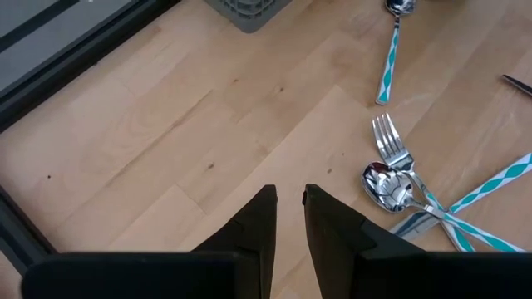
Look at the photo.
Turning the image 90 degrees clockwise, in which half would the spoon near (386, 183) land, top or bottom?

bottom

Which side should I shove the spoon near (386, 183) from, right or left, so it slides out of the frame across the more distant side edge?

right

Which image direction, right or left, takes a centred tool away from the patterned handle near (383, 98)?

left

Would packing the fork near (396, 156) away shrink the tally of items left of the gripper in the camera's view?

no

